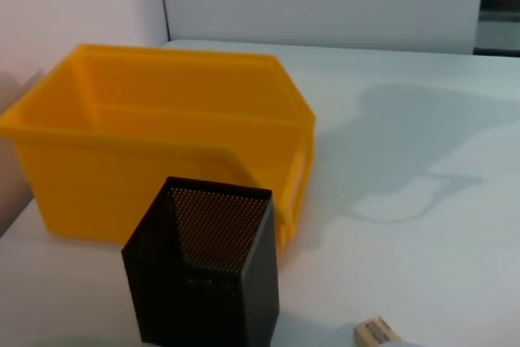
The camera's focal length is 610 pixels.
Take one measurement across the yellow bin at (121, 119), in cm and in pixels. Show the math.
Real size ≈ 24.0 cm
Edges: (12, 138), (311, 154)
Size in the image = sqrt((311 - 12)^2 + (154 - 138)^2) = 299 px
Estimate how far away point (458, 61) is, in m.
0.75
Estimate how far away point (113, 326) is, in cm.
44.4
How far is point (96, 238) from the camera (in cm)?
51.6
